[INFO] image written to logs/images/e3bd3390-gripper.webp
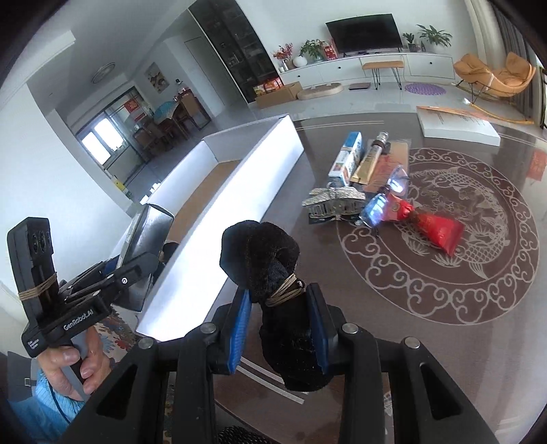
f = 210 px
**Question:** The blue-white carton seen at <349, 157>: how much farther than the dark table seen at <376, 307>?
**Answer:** The blue-white carton seen at <349, 157> is 11.8 centimetres farther back.

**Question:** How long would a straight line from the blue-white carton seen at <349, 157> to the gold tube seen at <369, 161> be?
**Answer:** Looks like 3.8 centimetres.

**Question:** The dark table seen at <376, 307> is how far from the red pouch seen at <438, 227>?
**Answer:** Roughly 12.6 centimetres.

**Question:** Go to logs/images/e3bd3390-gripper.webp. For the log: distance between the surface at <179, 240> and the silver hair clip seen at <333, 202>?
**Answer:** Best guess: 35.9 centimetres.

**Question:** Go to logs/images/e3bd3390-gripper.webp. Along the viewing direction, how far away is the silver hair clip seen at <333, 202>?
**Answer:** About 28.1 centimetres.

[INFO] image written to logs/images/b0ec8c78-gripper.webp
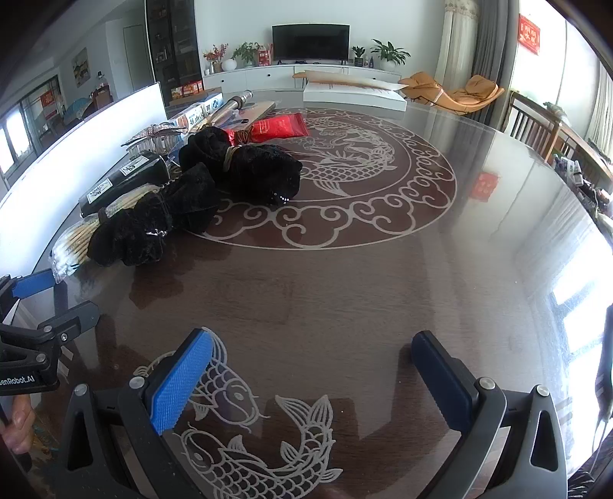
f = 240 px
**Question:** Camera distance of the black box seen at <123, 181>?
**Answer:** Maybe 16.5 centimetres.

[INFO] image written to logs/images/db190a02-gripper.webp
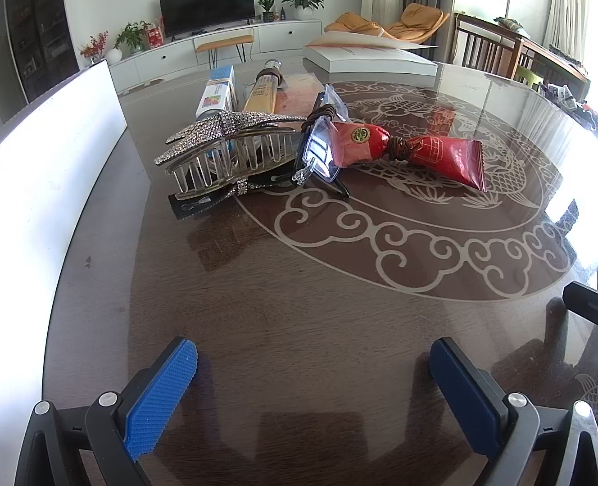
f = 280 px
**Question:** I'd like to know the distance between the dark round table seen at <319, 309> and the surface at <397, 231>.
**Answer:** Looks like 6.8 centimetres.

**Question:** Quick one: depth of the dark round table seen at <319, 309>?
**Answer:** Depth: 12.6 centimetres.

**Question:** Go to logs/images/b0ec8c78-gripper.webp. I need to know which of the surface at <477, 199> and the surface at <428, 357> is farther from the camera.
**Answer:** I'd go with the surface at <477, 199>.

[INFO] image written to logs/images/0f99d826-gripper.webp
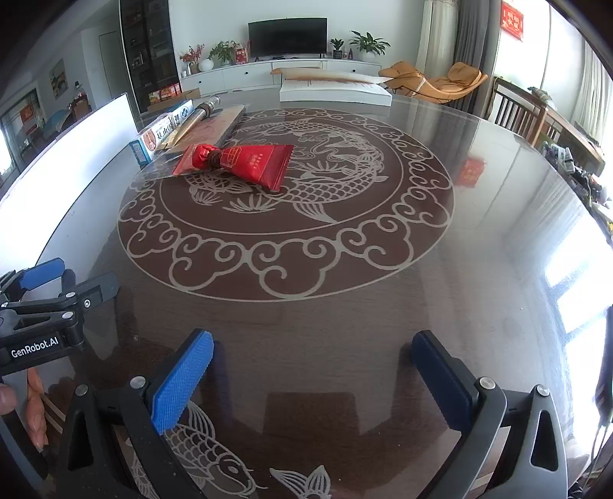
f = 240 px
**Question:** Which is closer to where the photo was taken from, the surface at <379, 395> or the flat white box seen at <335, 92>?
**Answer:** It's the surface at <379, 395>.

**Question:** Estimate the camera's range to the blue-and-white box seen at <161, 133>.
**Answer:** That's 24.5 centimetres.

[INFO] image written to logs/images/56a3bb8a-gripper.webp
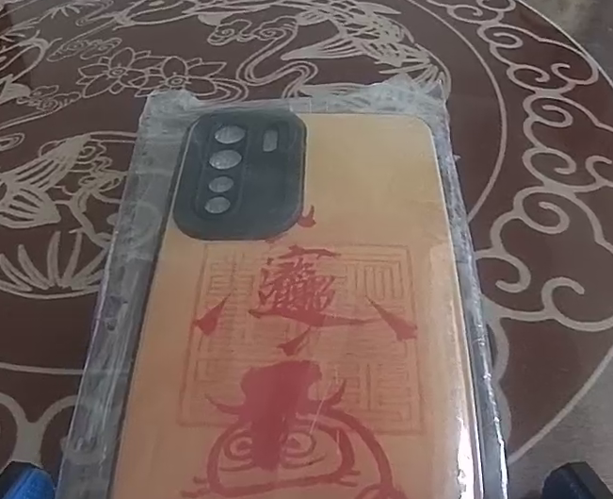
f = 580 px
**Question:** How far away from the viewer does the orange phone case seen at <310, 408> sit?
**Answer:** Somewhere near 9.6 centimetres.

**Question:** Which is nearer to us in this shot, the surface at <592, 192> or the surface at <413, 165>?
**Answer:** The surface at <413, 165> is nearer.

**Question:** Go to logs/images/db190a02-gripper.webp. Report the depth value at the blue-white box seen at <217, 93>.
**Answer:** Maybe 20.5 centimetres.

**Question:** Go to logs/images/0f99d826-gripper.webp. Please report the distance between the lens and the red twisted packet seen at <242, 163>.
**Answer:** Around 17.3 centimetres.

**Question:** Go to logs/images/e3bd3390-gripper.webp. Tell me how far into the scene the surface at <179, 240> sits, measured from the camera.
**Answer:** 46.0 centimetres from the camera.

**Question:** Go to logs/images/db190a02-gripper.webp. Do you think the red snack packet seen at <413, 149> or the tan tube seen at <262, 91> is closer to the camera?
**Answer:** The red snack packet is closer to the camera.

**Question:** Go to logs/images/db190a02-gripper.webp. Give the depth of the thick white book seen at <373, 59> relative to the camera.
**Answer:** I'd say 35.6 centimetres.

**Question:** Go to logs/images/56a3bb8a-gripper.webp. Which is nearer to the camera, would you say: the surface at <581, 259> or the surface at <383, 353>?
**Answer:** The surface at <383, 353> is closer.

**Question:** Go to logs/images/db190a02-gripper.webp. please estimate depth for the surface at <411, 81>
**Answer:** It's roughly 35.1 centimetres from the lens.

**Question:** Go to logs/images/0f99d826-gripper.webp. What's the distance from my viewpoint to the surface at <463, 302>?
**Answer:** The depth is 12.6 centimetres.

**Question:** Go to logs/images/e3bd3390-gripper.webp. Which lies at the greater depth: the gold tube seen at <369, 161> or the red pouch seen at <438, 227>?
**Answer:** The gold tube is further.

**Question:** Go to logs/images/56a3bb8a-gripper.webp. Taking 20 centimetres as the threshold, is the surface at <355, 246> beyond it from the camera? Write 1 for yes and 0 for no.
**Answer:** 0

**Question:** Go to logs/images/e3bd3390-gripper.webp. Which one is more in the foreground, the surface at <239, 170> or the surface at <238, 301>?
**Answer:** The surface at <238, 301>, I think.

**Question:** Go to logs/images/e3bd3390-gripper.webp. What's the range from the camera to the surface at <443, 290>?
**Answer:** 18.0 centimetres from the camera.

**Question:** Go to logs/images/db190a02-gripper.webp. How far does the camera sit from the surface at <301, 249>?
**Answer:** Roughly 14.9 centimetres.

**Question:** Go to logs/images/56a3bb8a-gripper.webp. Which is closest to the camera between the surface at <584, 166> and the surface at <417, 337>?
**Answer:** The surface at <417, 337>, by the look of it.

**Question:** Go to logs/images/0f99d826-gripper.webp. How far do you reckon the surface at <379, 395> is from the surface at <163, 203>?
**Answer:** About 22.5 centimetres.

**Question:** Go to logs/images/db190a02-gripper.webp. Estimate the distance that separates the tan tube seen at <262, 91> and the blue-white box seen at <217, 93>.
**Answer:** I'd say 5.6 centimetres.

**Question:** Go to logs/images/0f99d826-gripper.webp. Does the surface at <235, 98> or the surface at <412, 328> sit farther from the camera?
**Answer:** The surface at <235, 98>, it's more distant.

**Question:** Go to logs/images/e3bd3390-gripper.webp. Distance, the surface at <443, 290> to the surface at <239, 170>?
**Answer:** approx 33.4 centimetres

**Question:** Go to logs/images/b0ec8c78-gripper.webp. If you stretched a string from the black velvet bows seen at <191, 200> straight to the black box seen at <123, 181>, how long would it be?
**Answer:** Around 11.0 centimetres.

